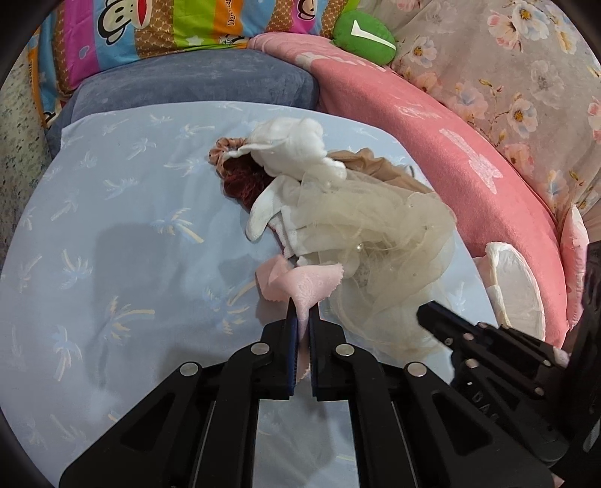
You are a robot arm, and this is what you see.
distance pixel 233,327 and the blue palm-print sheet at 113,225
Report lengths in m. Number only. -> 0.156
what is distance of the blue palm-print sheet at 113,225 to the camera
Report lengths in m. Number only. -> 0.167
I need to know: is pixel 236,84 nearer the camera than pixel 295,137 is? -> no
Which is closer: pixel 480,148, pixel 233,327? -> pixel 233,327
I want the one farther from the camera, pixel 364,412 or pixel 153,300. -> pixel 153,300
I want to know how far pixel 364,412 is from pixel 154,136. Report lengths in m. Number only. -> 0.364
